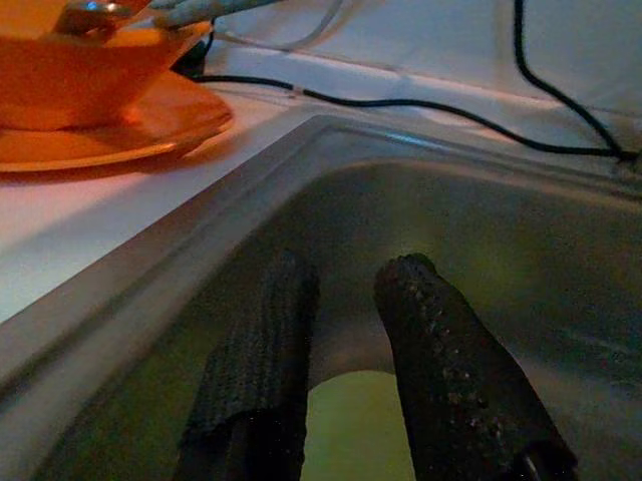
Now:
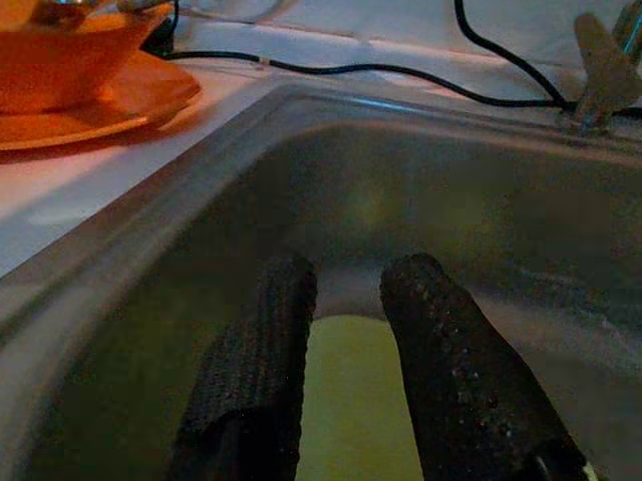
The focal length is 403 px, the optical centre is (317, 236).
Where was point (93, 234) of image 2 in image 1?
[103, 282]
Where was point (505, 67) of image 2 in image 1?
[556, 111]
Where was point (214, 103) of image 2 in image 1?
[244, 132]
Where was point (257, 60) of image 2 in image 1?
[290, 88]
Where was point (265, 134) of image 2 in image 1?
[300, 169]
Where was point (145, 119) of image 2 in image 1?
[171, 145]
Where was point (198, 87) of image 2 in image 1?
[228, 114]
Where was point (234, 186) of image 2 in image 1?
[266, 227]
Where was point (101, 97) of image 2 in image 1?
[125, 118]
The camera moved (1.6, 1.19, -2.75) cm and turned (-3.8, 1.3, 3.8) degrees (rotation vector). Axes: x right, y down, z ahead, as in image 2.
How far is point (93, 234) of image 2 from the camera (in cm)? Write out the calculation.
In image 1: (103, 282)
Lens distortion: small
Corrected for the turn = (103, 282) rotated by (3.8, -1.3, -3.8) degrees = (95, 270)
Parallax in y = 270 − 234 = 36 px
Pixels from centre = 270 − 236 = 34 px
Depth = (focal length × move down − pixels from centre × move ahead) ÷ parallax = (403 × 1.19 − 34 × (-2.75)) ÷ 36 = (479.57 − (-93.5)) ÷ 36 = 573.07 ÷ 36 = 15.9 cm
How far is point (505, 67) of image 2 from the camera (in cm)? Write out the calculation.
In image 1: (556, 111)
Lens distortion: small
Corrected for the turn = (556, 111) rotated by (3.8, -1.3, -3.8) degrees = (540, 67)
Parallax in x = 540 − 505 = 35 px
Pixels from centre = 540 − 317 = 223 px
Depth = (focal length × move right − pixels from centre × move ahead) ÷ parallax = (403 × 1.6 − 223 × (-2.75)) ÷ 35 = (644.8 − (-613.25)) ÷ 35 = 1258.05 ÷ 35 = 35.9 cm
